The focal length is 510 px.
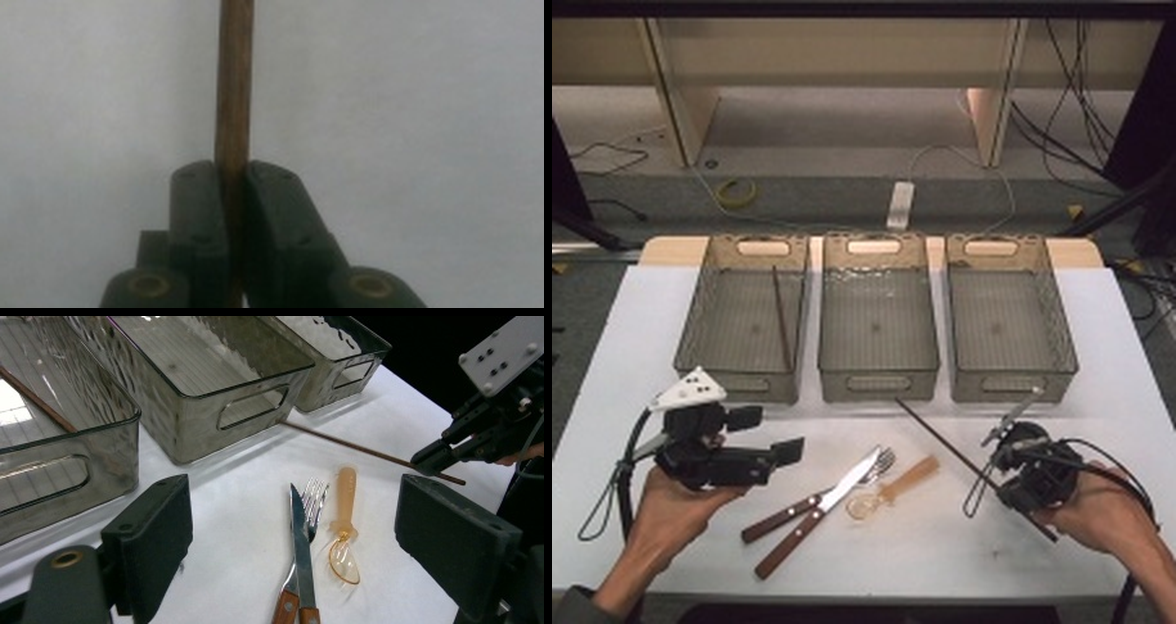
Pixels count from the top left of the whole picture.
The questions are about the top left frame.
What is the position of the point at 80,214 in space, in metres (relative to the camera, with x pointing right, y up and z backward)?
(-0.047, -0.015, -0.121)

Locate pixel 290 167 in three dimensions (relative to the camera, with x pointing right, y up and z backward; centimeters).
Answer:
(0.4, -0.4, -13.0)

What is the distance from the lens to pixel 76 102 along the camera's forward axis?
4.72 inches

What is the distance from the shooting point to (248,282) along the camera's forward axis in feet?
0.28

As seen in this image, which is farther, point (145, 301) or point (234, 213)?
point (234, 213)

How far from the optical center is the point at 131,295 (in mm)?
63

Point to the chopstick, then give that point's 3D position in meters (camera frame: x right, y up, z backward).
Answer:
(234, 26), at (-0.006, 0.021, -0.084)

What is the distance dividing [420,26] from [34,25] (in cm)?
9.5

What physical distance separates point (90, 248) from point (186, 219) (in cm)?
5.6

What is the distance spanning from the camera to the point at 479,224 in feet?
0.45

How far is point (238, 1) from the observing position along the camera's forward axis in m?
0.09

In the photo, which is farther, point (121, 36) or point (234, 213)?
point (121, 36)

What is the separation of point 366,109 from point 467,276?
0.05 meters

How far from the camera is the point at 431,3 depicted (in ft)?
0.44

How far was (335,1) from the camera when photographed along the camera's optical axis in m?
0.13

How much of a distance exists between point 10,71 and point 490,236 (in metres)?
0.13

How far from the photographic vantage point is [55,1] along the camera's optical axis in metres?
0.12

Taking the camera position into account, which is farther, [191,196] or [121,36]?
[121,36]
